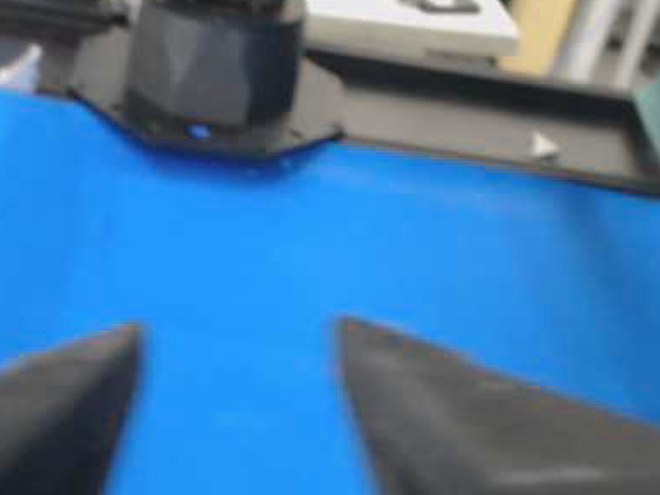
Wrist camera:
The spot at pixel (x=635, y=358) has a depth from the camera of 68 centimetres.
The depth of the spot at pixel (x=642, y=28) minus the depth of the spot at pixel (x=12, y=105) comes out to 168 centimetres.
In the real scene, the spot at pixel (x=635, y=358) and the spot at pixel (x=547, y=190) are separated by 18 centimetres, point to point.
